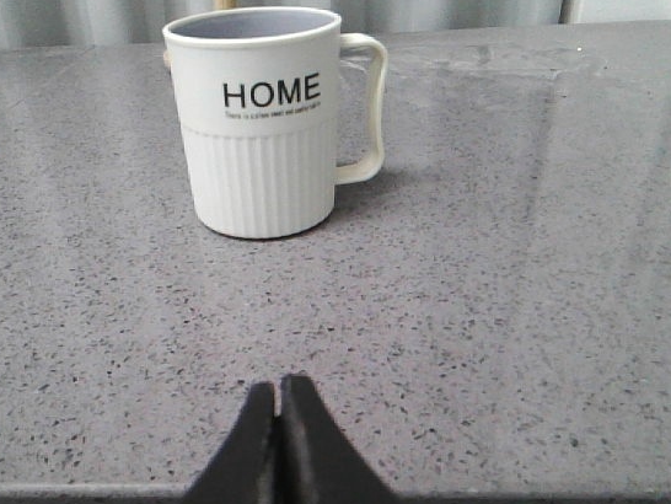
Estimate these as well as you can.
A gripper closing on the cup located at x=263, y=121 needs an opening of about 10.8 cm.
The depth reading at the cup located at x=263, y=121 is 26.7 cm.
